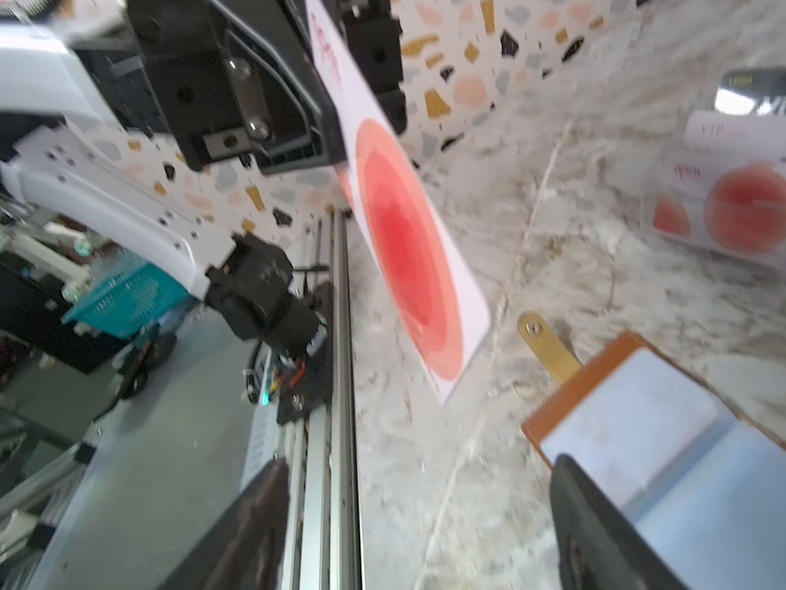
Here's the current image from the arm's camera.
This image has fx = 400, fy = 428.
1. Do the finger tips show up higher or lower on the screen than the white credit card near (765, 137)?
Lower
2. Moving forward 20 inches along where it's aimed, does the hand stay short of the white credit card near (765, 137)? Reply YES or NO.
NO
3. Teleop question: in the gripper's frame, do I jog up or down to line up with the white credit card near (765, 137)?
Up
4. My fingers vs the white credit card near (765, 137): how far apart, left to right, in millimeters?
Right 243 millimeters
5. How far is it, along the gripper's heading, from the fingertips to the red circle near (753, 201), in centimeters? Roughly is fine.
19 centimeters
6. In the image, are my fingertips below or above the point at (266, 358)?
Below
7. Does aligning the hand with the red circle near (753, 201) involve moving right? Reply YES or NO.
YES
